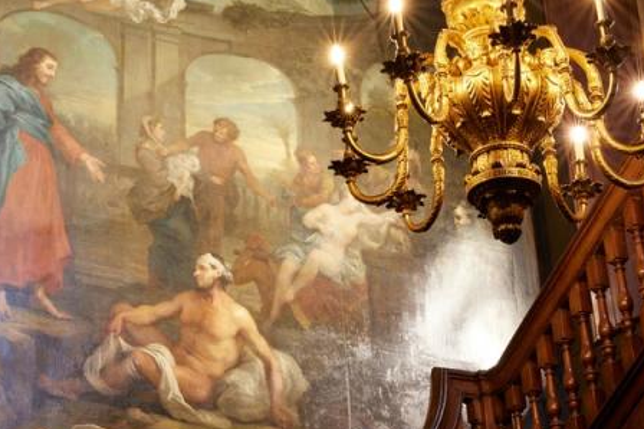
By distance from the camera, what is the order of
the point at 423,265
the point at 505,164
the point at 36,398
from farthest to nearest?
the point at 423,265 > the point at 36,398 > the point at 505,164

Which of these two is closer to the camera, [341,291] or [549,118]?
[549,118]

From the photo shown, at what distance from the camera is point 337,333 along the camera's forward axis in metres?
8.44

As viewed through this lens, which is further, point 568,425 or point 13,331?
point 13,331

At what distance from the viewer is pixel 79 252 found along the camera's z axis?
7943mm

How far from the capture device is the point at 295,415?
317 inches

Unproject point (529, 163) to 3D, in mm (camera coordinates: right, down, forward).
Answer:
(728, -179, 5554)

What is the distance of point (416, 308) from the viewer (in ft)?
28.9

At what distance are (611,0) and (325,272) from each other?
3.05m

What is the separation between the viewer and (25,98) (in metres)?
8.24

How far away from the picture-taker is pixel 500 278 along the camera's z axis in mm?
9217

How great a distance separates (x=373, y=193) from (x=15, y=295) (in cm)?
231

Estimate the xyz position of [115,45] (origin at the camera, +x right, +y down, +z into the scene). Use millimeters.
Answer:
(-1154, -947, 8674)

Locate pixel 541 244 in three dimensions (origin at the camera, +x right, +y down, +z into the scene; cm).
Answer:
(131, 18, 948)

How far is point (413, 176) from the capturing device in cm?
929

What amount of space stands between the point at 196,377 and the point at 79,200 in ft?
3.67

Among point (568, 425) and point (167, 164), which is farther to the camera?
point (167, 164)

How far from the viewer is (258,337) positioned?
26.9ft

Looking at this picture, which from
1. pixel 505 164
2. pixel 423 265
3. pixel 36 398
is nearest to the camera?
pixel 505 164

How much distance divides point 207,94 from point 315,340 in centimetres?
157

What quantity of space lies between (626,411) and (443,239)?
352 cm

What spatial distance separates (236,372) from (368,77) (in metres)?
2.31

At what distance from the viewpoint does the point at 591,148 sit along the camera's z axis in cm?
608
